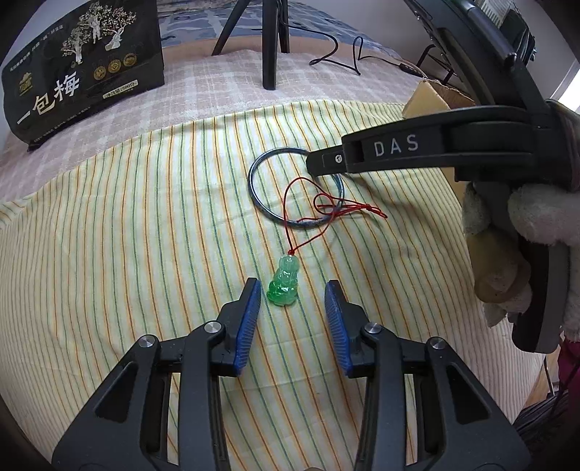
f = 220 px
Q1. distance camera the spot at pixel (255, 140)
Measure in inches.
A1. approximately 6.6 in

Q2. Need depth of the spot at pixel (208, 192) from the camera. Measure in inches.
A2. approximately 5.6 in

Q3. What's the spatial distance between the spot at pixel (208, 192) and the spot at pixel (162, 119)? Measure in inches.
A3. approximately 4.1 in

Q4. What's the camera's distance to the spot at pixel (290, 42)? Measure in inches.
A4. approximately 11.9 in

